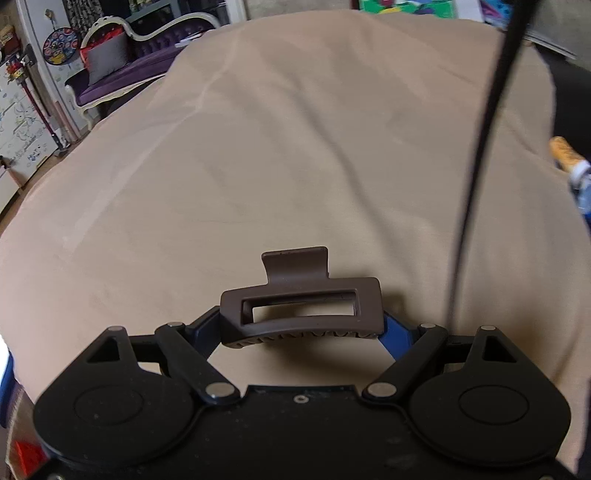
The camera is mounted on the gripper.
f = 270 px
* **the purple sofa depth estimate:** 121.4 cm.
* **depth to the beige blanket seen at 295,166:** 25.4 cm.
* **the surface at 131,345 distance from viewpoint:** 7.1 cm.
* **foreground pick, the surface at 108,372 vs the surface at 190,40:** The surface at 108,372.
